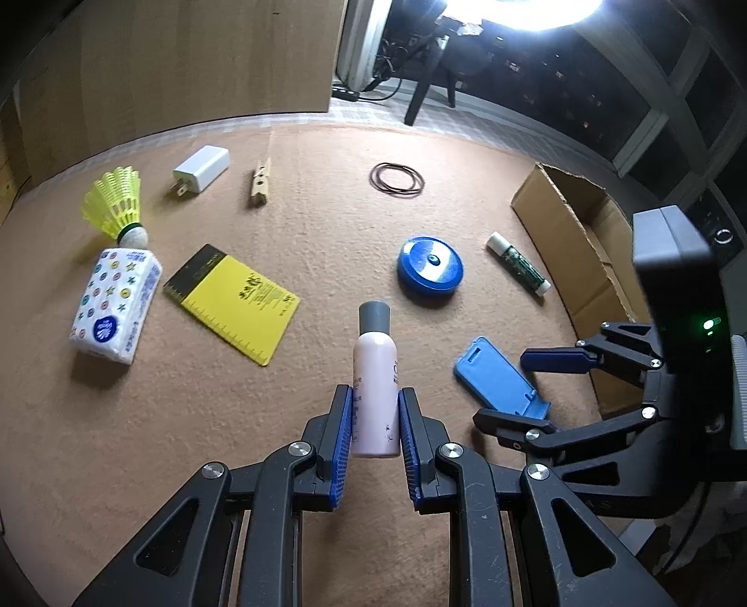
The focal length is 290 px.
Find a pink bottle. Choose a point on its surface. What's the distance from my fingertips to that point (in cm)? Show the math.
Where the fingertips would meet: pixel (374, 393), depth ≈ 13.1 cm
Pink bottle: pixel (376, 388), depth ≈ 11.2 cm
Ahead = object depth - fingertip depth = 11.2 - 13.1 = -1.9 cm
Right of the fingertips ≈ 0.1 cm
Down from the fingertips ≈ -0.7 cm
Straight-line distance = √(ahead² + right² + down²) = √((-1.9)² + 0.1² + (-0.7)²) = 2.0 cm
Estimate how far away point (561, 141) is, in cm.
53.0
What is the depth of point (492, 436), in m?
0.168
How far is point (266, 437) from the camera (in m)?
0.142
